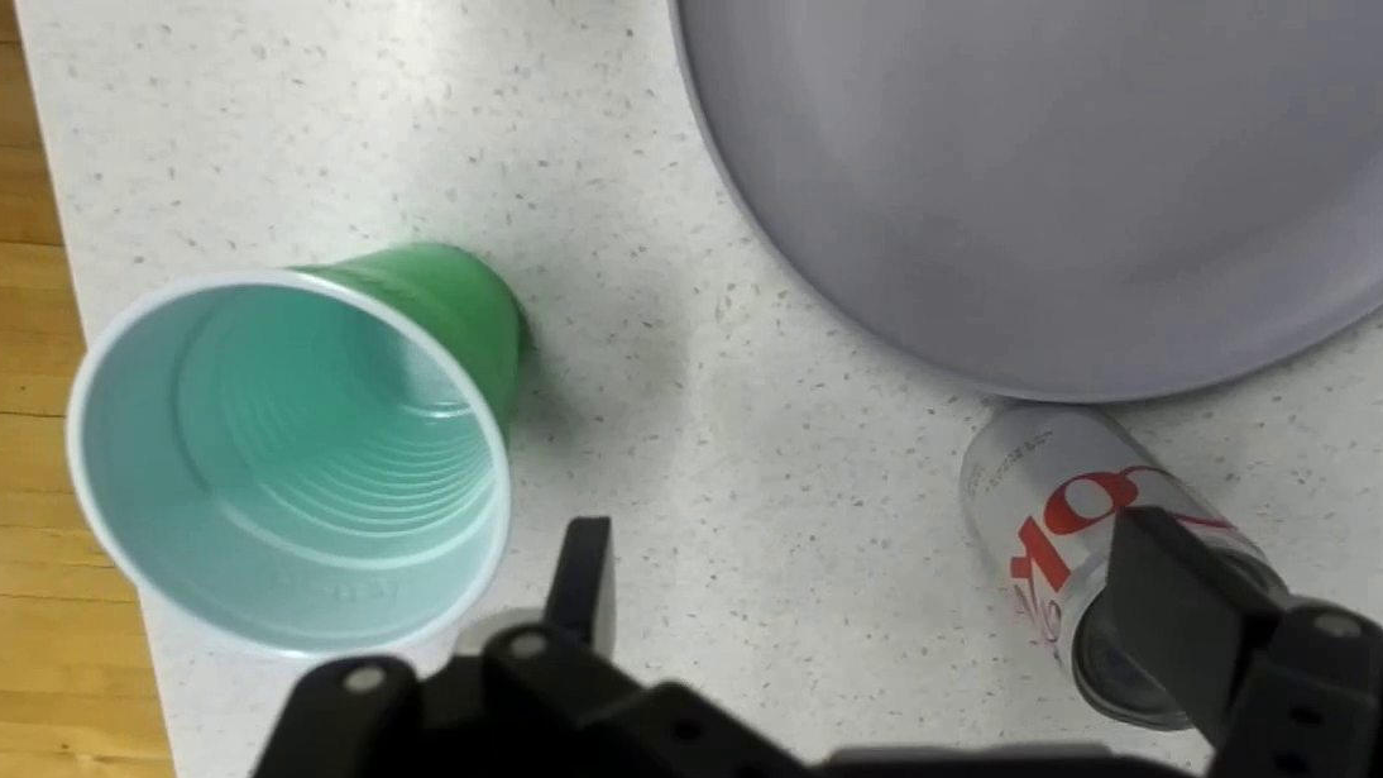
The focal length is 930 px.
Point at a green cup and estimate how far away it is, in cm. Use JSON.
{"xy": [295, 394], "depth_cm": 25.1}
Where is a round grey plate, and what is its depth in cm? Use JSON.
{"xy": [1104, 194], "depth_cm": 27.6}
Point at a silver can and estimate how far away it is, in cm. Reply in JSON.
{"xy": [1060, 469], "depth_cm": 26.8}
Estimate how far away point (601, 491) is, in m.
0.320
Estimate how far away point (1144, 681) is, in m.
0.219
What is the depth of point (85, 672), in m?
1.463
